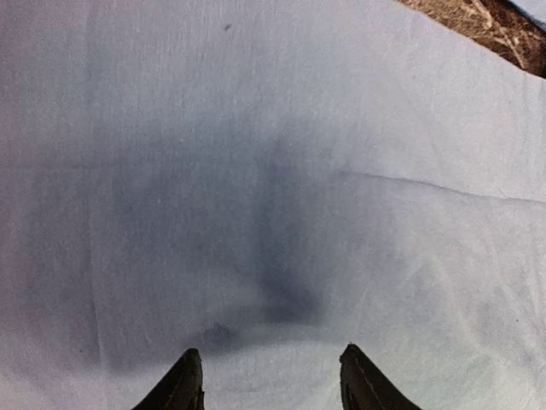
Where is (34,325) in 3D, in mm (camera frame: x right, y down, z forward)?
(-115, 59, 106)

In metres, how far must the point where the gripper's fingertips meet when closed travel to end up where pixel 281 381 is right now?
0.052

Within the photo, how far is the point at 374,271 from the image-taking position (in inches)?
5.43

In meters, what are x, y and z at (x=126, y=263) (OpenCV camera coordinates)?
(-0.060, 0.025, 0.115)

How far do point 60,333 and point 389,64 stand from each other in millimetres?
218

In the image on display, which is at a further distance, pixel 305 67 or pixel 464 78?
pixel 464 78

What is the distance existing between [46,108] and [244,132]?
0.096m

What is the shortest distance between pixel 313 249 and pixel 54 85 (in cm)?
14.5

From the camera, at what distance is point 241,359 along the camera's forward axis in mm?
127

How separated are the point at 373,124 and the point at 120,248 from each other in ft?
0.430

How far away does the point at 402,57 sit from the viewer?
137 millimetres

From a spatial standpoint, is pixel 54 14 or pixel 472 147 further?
pixel 472 147

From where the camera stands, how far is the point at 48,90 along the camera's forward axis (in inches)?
4.09

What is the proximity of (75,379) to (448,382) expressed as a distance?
238 millimetres

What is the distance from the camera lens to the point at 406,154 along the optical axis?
0.139 m

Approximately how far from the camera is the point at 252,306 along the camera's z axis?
126mm

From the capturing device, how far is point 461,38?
0.147 metres

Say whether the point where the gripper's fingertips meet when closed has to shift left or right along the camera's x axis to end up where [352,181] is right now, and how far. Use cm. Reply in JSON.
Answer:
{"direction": "right", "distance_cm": 3.9}

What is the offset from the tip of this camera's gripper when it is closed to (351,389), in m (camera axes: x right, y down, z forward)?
(0.024, 0.002, -0.018)

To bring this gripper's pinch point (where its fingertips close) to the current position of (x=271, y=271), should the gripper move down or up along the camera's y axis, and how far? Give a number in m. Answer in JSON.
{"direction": "up", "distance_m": 0.025}

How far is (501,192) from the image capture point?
157mm

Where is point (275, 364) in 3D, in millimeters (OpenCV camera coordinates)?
(5, 78, 130)

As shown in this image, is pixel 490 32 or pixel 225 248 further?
pixel 490 32

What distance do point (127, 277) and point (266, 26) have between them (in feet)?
0.433

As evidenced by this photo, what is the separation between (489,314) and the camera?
6.34 inches
